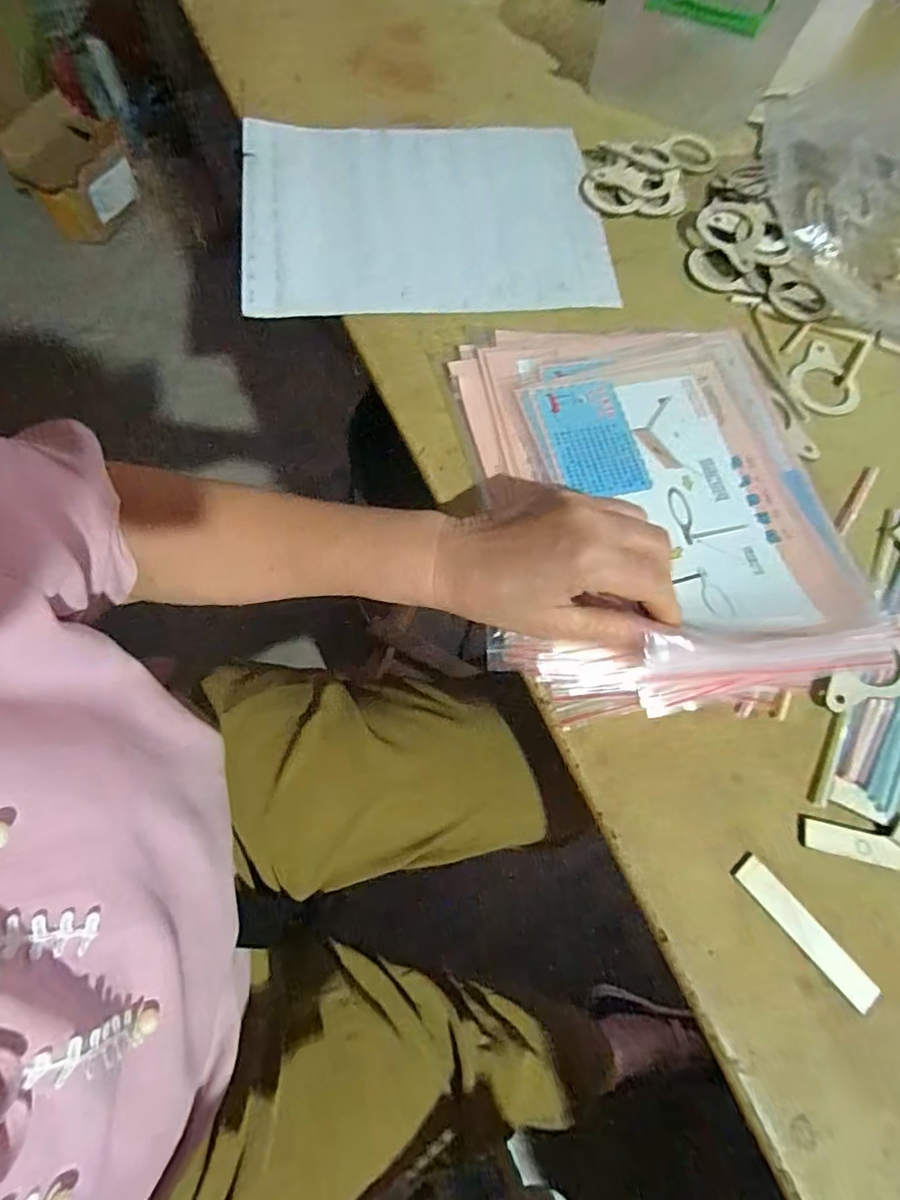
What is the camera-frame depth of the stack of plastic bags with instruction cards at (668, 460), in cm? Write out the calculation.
Edge pixels: (492, 641), (899, 641)
Actual size parallel to the image plane: about 25.5 cm
Size in the image = 899 - 492 = 407 px
Focal length: about 570 px
Depth = focal length * actual size / size in the image = 570 * 25.5 / 407 = 35.7 cm
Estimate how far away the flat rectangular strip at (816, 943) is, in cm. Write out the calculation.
Edge pixels: (740, 860), (874, 1006)
Actual size parallel to the image plane: about 10.0 cm
Size in the image = sqrt((874 - 740)^2 + (1006 - 860)^2) = 198 px
Depth = focal length * actual size / size in the image = 570 * 10.0 / 198 = 28.8 cm
